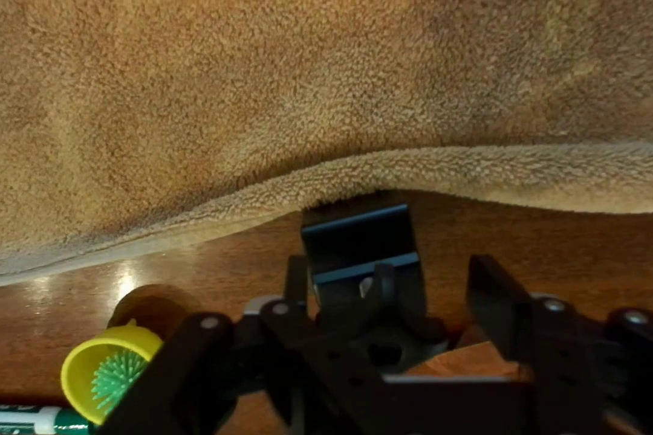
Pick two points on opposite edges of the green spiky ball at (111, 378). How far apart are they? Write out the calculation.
True size ≈ 3.4 cm
Edges: (95, 400), (133, 352)
Size in the image = √((133 − 95)² + (400 − 352)²) = 61 px
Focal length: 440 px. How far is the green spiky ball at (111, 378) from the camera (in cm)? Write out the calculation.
Distance = focal length × true size / size in the image = 440 × 3.4 / 61 = 24.5 cm
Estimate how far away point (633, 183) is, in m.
0.216
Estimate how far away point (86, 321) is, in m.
0.270
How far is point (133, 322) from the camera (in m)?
0.266
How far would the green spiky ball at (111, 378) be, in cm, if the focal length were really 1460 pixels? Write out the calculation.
Distance = focal length × true size / size in the image = 1460 × 3.4 / 61 = 81.4 cm
